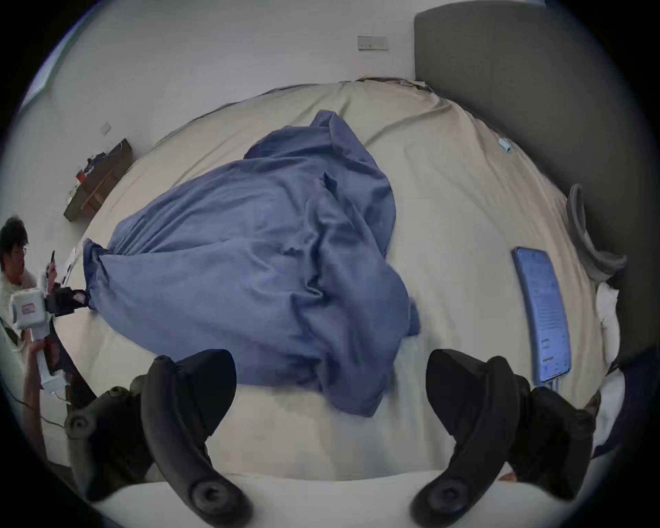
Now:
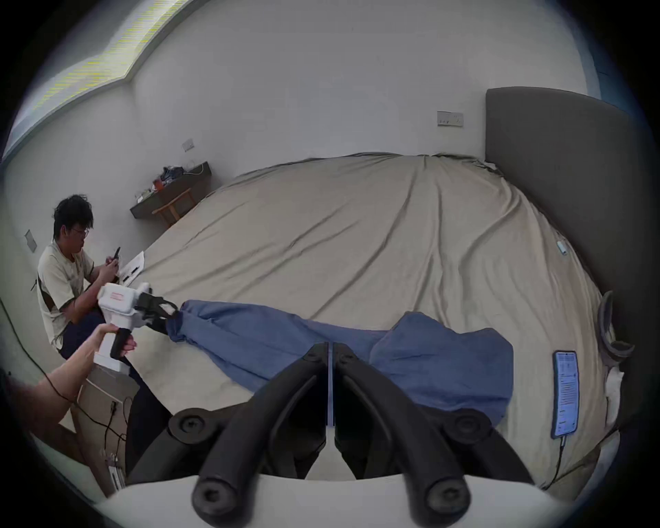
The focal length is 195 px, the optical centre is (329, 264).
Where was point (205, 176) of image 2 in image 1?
[125, 153]
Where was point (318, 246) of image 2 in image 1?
[200, 173]
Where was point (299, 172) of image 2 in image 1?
[210, 119]
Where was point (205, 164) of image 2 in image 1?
[124, 141]
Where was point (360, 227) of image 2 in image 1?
[245, 143]
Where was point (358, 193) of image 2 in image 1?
[256, 119]
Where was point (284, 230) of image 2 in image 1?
[176, 171]
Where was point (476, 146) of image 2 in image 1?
[405, 69]
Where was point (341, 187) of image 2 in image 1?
[243, 118]
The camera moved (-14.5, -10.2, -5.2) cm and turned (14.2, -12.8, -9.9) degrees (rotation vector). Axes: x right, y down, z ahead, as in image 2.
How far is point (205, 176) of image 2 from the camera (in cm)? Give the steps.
Match in image 1: (125, 153)
Lens distortion: too large to triangulate
Depth ≈ 145.0 cm
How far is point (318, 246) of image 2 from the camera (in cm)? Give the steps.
Match in image 1: (200, 173)
Lens distortion: too large to triangulate
Depth ≈ 49.9 cm
